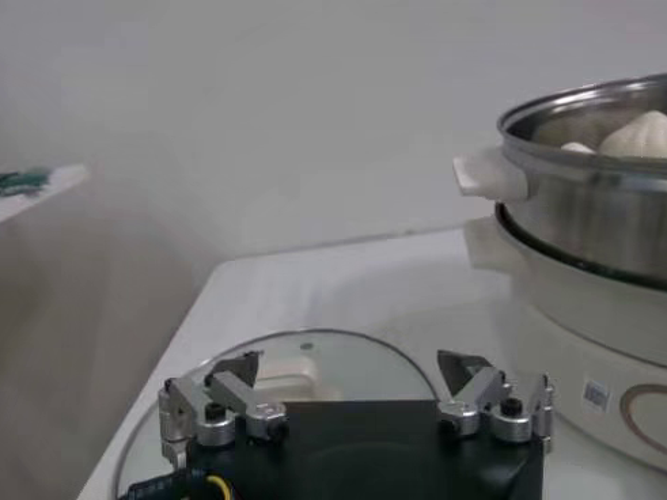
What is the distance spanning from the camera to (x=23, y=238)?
753 mm

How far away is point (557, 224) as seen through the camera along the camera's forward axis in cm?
29.1

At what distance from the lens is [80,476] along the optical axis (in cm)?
100.7

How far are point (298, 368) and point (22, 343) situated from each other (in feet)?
2.485

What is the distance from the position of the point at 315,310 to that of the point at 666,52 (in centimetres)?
58.6

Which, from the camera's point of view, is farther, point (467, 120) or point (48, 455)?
point (48, 455)

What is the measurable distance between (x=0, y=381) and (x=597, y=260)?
107.5 cm

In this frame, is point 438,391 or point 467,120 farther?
point 467,120

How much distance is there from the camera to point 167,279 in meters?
0.779

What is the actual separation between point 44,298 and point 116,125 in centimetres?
36.7

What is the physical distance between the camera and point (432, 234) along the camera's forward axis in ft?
2.347

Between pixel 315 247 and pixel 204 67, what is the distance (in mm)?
318

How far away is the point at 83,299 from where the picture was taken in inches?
31.52

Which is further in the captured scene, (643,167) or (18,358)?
(18,358)

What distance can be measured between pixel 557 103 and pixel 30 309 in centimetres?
90.2

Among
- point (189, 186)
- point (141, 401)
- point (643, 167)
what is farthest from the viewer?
point (189, 186)

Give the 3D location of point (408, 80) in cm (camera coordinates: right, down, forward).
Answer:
(10.5, -23.9, 63.4)

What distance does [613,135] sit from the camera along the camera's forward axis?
40.6cm

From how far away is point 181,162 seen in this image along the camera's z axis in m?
0.692

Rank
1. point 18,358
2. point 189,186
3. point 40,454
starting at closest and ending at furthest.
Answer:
point 189,186 → point 18,358 → point 40,454

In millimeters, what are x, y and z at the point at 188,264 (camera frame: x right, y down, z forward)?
(-252, 25, 767)

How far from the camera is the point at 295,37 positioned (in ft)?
2.013

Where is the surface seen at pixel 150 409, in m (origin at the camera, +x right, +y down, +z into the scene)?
(-0.187, 0.162, 0.447)
